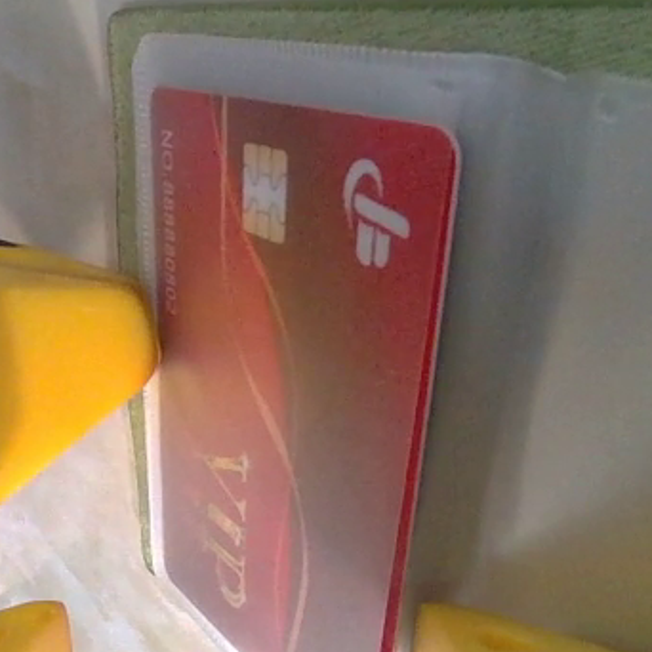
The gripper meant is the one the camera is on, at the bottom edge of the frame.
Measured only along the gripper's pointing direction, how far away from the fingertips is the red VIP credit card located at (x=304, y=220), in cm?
1.3 centimeters

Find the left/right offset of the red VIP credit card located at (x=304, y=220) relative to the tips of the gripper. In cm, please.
Right by 0.7 centimeters

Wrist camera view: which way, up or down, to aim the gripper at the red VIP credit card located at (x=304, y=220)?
Up

